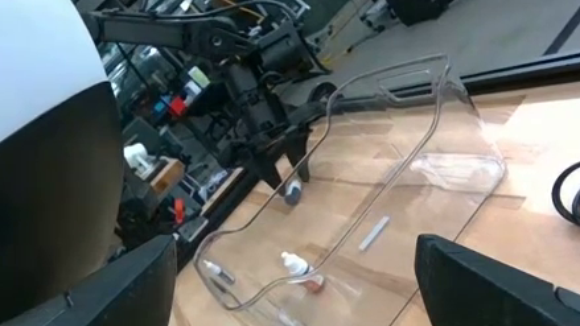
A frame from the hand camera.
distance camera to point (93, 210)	13 centimetres.
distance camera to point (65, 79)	12 centimetres.
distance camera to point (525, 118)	39 centimetres.
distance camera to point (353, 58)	418 centimetres.
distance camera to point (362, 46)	423 centimetres.
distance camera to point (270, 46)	61 centimetres.
